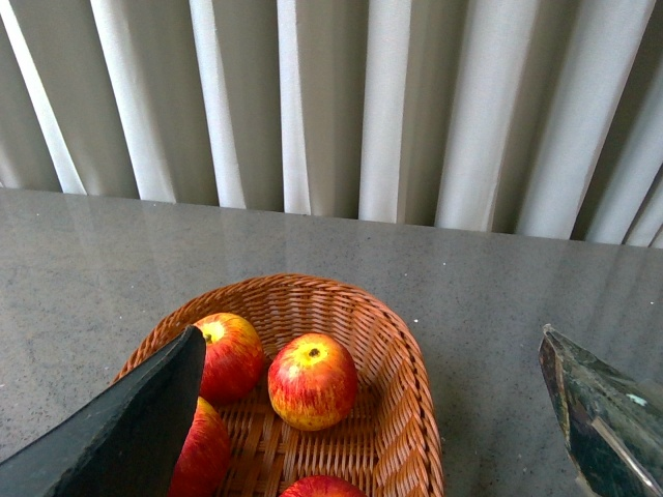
Q: Camera-to-pixel column 529, row 237 range?
A: 641 mm
Q: Camera-to-pixel column 541, row 135 range?
A: 593 mm
Q: Camera-to-pixel column 87, row 242 range?
A: 606 mm
Q: Camera-to-pixel column 382, row 27 range?
A: 512 mm
Q: Camera-to-pixel column 634, row 439 range?
A: 71 mm
Q: Camera-to-pixel column 548, row 220 range?
A: 632 mm
Q: Depth reading at pixel column 567, row 133?
A: 561 mm
